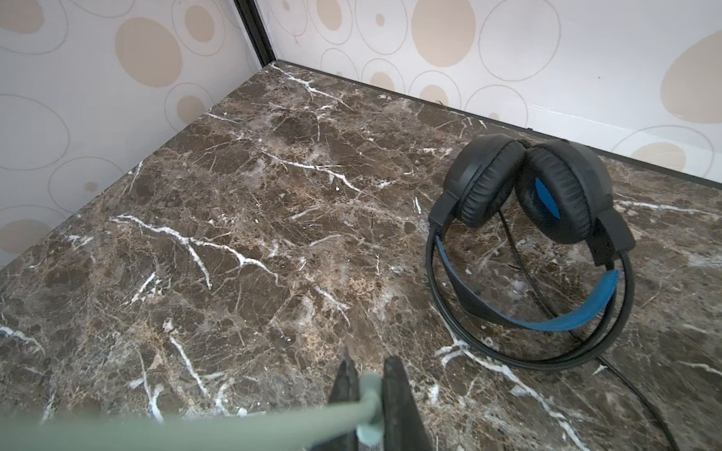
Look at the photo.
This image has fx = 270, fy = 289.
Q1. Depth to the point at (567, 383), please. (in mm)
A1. Around 242mm.

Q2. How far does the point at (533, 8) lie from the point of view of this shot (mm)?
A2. Estimated at 331mm.

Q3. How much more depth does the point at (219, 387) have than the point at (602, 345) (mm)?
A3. The point at (219, 387) is farther by 71mm.

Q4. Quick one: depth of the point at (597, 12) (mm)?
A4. The depth is 299mm.

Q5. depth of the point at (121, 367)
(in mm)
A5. 315mm or so.

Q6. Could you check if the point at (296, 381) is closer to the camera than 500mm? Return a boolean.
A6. true

